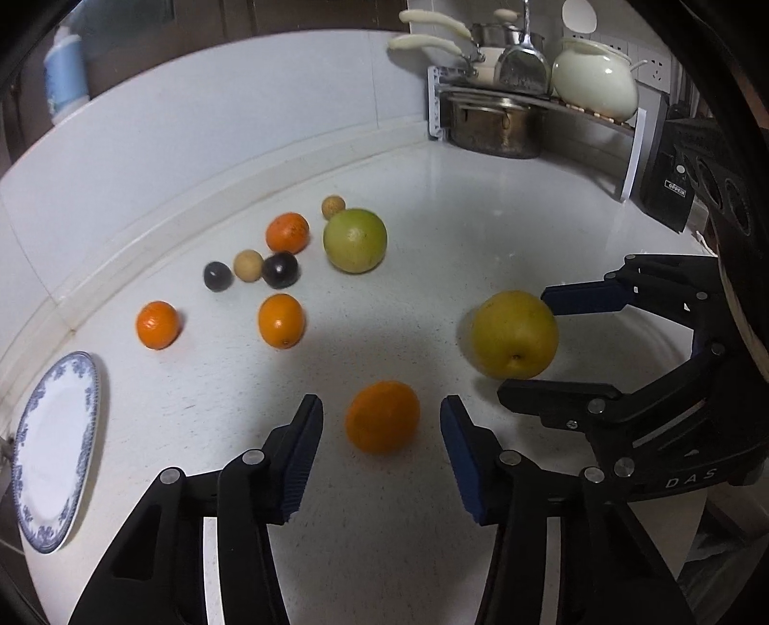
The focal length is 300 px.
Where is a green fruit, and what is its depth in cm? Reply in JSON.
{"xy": [353, 235], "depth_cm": 20.6}
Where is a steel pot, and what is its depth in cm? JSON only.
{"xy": [500, 127], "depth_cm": 40.2}
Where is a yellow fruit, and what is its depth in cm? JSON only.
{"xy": [514, 332], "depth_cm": 13.1}
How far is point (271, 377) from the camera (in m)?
0.17
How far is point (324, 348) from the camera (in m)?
0.19
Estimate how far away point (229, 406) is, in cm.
16.1
